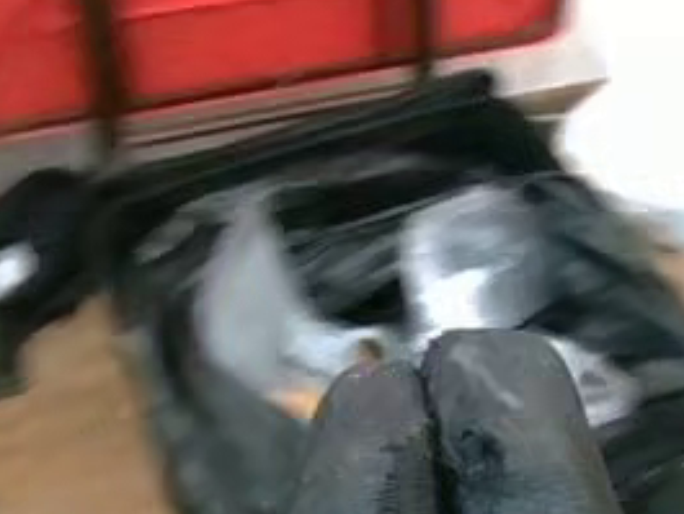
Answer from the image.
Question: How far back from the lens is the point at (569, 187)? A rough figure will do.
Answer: ~40 inches

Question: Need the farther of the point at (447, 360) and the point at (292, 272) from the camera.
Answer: The point at (292, 272)

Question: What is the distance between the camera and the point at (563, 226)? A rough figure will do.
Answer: ~40 inches

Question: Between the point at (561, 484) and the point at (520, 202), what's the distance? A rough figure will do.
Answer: ~37 inches

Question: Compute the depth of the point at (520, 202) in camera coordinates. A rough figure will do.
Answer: ~39 inches

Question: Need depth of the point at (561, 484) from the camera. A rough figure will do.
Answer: ~3 inches

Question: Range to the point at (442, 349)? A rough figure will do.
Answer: ~4 inches

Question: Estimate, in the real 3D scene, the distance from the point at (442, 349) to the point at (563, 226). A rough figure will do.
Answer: ~37 inches

